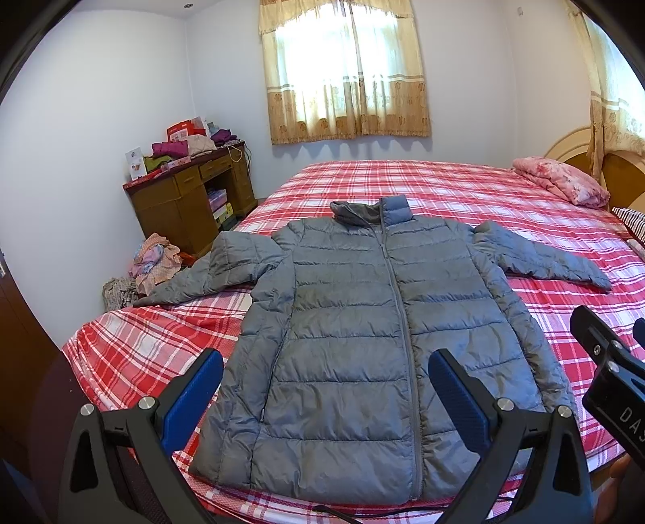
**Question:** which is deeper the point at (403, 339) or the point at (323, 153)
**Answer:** The point at (323, 153).

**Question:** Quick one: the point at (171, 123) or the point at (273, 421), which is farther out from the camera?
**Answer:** The point at (171, 123).

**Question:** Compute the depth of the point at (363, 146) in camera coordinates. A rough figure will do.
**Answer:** Around 2.0 meters.

